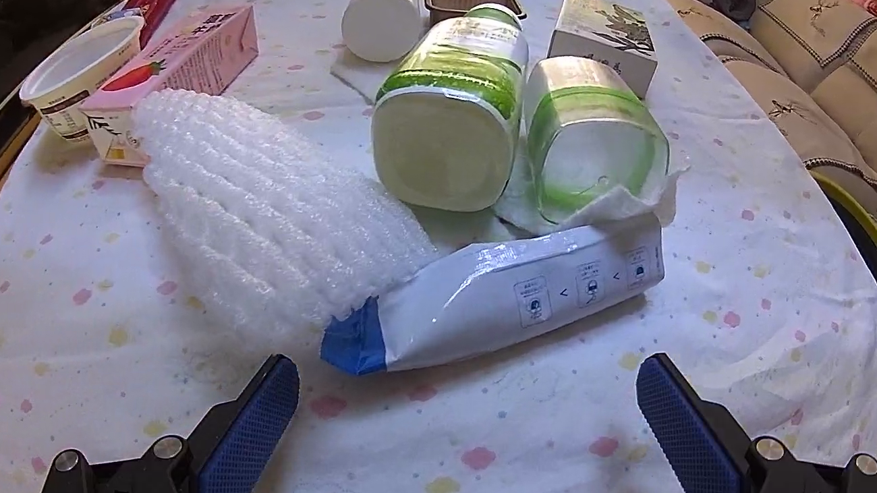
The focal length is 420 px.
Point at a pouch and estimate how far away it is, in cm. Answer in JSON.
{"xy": [500, 295], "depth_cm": 12.4}
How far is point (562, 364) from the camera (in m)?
0.137
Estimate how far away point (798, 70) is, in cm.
125.9
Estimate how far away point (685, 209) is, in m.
0.195
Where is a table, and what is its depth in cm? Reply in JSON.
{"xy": [466, 477], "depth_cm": 11.0}
